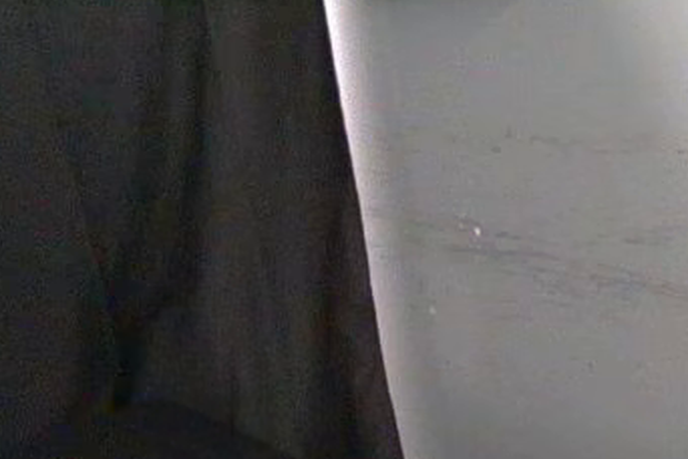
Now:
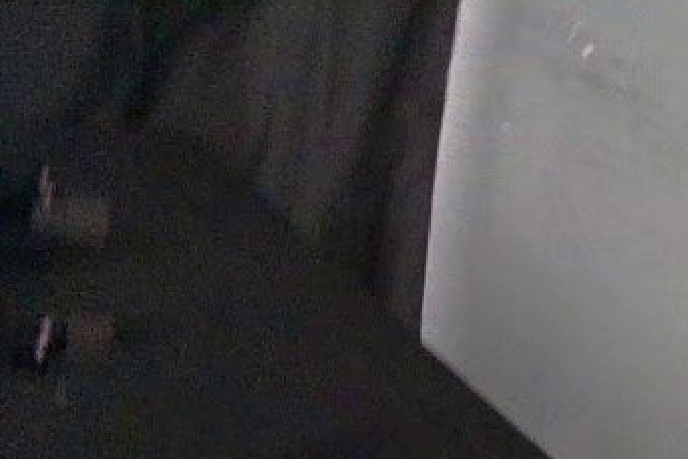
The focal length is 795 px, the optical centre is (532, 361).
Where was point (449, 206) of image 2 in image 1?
[408, 392]
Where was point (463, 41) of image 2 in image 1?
[378, 254]
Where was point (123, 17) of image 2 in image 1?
[93, 325]
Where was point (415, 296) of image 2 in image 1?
out of view
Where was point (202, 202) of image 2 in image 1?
[192, 454]
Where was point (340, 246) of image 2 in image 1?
[324, 456]
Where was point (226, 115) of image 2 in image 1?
[196, 377]
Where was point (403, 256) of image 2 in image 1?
[379, 447]
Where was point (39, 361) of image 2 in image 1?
out of view
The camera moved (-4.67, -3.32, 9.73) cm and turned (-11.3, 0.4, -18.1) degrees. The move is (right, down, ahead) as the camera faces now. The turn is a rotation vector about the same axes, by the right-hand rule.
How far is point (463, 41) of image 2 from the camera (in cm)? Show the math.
Match in image 1: (378, 254)
Lens distortion: small
Corrected for the turn = (378, 254) rotated by (11.3, -0.4, 18.1) degrees = (433, 43)
Disparity in x = 433 − 463 = -30 px
Pixels from centre = 433 − 532 = -99 px
Depth = (focal length × move right − pixels from centre × move ahead) / disparity = (795 × (-4.67) − (-99) × 9.73) / (-30) = (-3712.65 − (-963.27)) / (-30) = -2749.38 / (-30) = 91.6 cm
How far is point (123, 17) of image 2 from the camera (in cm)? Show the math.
Match in image 1: (93, 325)
Lens distortion: small
Corrected for the turn = (93, 325) rotated by (11.3, -0.4, 18.1) degrees = (125, 22)
Disparity in y = 22 − 17 = 5 px, too small to triangulate
Depth ≈ 75.1 cm
